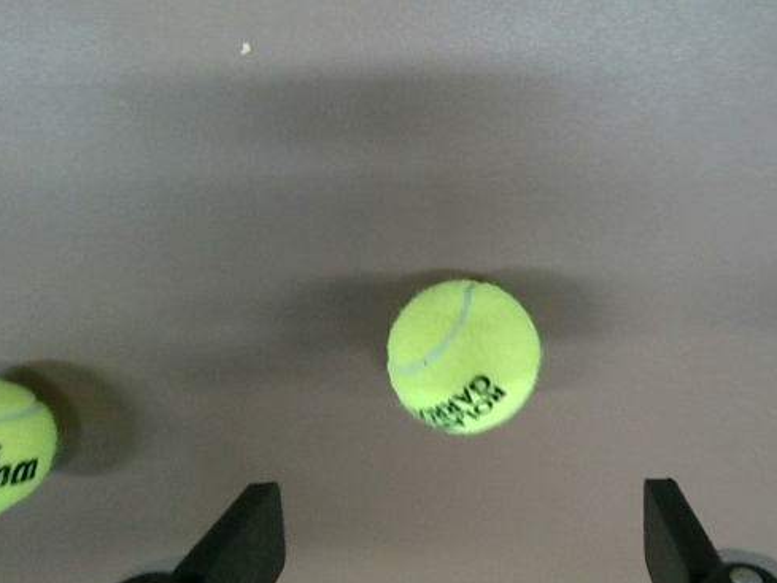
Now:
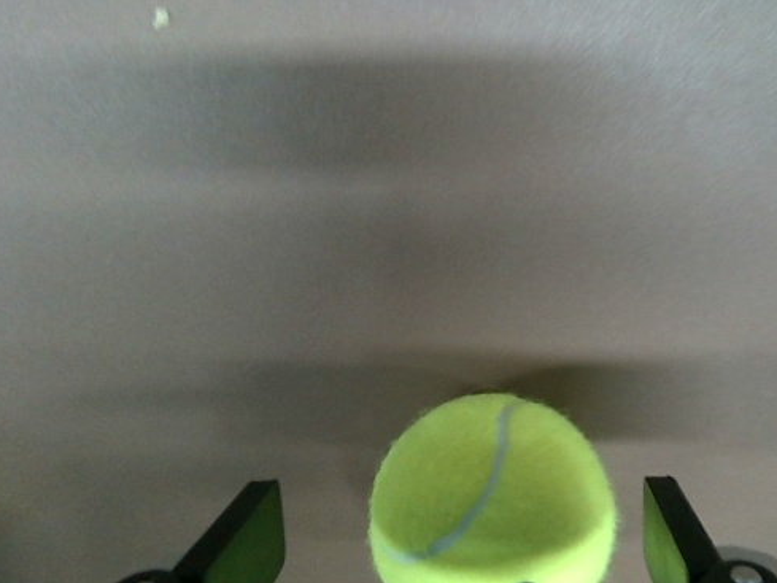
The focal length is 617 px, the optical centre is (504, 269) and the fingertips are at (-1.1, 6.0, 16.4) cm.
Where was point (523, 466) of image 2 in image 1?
[479, 315]
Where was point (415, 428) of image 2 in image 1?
[414, 300]
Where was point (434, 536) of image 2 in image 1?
[426, 354]
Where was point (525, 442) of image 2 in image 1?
[480, 303]
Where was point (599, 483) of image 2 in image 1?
[530, 331]
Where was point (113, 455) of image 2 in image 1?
[212, 351]
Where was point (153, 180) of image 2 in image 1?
[235, 162]
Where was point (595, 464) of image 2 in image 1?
[528, 320]
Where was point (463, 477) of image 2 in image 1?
[442, 322]
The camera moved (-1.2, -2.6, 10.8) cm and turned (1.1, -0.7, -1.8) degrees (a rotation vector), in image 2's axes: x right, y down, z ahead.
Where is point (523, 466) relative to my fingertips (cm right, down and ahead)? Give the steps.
Same point in image 1: (479, 315)
Lens distortion: small
Corrected for the turn = (479, 315) rotated by (-1.1, 0.7, 1.8) degrees = (485, 326)
Parallax in y = 326 - 466 = -140 px
Pixels from centre = 326 - 269 = 57 px
Depth = (focal length × move down - pixels from centre × move ahead) / parallax = (617 × (-2.6) - 57 × 10.8) / (-140) = (-1604.2 - 615.6) / (-140) = -2219.8 / (-140) = 15.9 cm
Right of the camera = (x - centre x) × depth / focal length = (523 - 504) × 15.9 / 617 = 0.5 cm
Down from the camera = (y - centre y) × depth / focal length = (466 - 269) × 15.9 / 617 = 5.1 cm
Offset = (right, down, depth) - fingertips = (0.5, 5.1, 15.9) - (-1.1, 6.0, 16.4) = (1.6, -0.9, -0.5) cm
If I closed now, would that point be between the fingertips? yes
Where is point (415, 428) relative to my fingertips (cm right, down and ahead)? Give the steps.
Same point in image 1: (414, 300)
Lens distortion: small
Corrected for the turn = (414, 300) rotated by (-1.1, 0.7, 1.8) degrees = (420, 309)
Parallax in y = 309 - 428 = -119 px
Pixels from centre = 309 - 269 = 40 px
Depth = (focal length × move down - pixels from centre × move ahead) / parallax = (617 × (-2.6) - 40 × 10.8) / (-119) = (-1604.2 - 432) / (-119) = -2036.2 / (-119) = 17.1 cm
Right of the camera = (x - centre x) × depth / focal length = (415 - 504) × 17.1 / 617 = -2.5 cm
Down from the camera = (y - centre y) × depth / focal length = (428 - 269) × 17.1 / 617 = 4.4 cm
Offset = (right, down, depth) - fingertips = (-2.5, 4.4, 17.1) - (-1.1, 6.0, 16.4) = (-1.4, -1.6, 0.7) cm
If I closed now, would that point be between the fingertips? maybe
